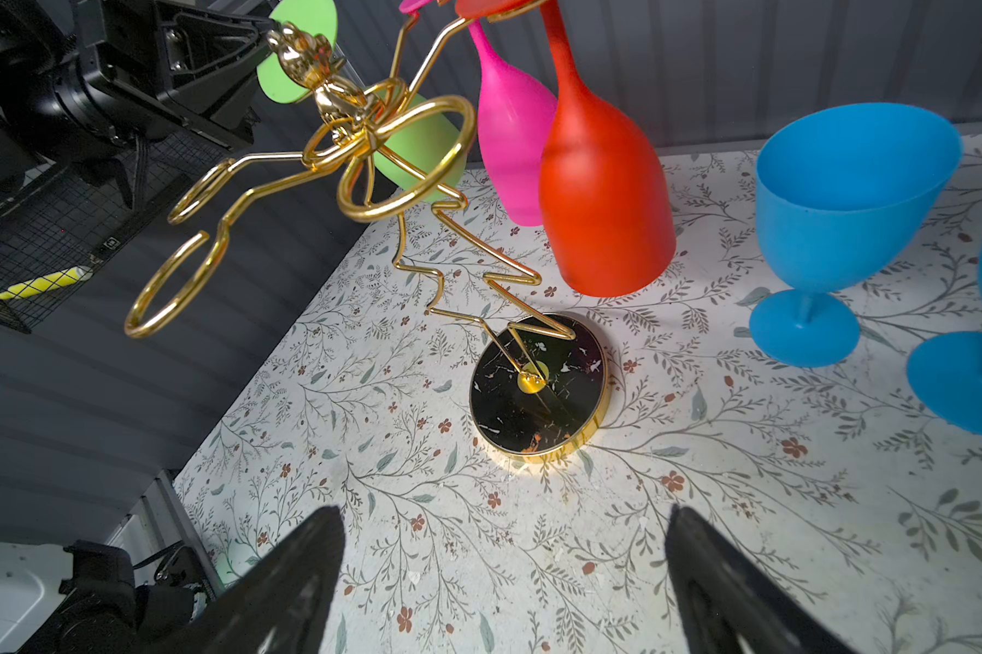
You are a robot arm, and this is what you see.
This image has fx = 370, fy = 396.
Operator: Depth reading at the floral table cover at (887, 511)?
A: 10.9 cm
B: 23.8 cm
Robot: B
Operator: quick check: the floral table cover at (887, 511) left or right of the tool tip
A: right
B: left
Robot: A
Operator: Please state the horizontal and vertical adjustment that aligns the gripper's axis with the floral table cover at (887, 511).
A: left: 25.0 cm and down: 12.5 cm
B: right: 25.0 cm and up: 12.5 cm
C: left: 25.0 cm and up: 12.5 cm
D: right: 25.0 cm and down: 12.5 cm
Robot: D
